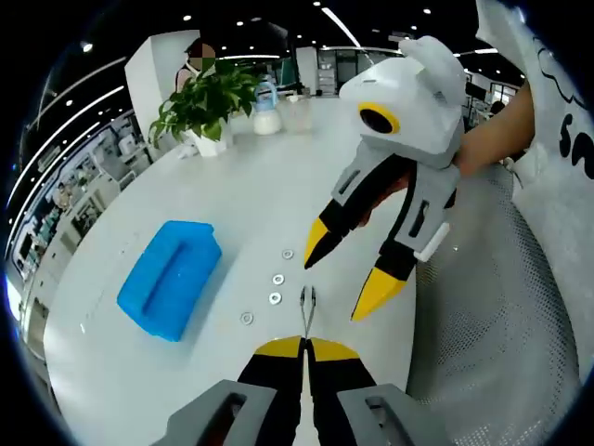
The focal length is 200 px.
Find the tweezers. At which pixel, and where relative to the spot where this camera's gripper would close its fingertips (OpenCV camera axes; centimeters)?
(306, 311), offset (-0.4, 2.5, 10.1)

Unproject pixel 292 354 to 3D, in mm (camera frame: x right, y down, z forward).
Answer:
(-7, 55, 83)

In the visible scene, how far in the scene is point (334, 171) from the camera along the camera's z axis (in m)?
0.41

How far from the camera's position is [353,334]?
0.19 metres

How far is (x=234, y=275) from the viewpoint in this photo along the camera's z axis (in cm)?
25.9

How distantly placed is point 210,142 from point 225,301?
1.883ft

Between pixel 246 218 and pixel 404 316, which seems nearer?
pixel 404 316

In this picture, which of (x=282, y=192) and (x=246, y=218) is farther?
(x=282, y=192)

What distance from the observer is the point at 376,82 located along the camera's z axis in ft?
0.24

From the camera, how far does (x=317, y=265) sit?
258 millimetres

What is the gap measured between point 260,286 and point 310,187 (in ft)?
0.73

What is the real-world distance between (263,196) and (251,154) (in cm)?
24.7

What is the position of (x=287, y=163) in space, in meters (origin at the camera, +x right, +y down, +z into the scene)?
(-0.050, -0.187, 0.461)

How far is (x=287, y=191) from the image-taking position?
0.38 m

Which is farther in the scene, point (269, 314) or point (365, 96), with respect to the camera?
point (269, 314)

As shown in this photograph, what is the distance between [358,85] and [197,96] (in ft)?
1.84

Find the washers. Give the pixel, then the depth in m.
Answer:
[275, 297], 0.233 m

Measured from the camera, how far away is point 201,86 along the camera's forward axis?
0.37 m

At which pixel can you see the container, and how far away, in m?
[172, 277], 0.261 m

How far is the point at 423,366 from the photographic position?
0.505 ft
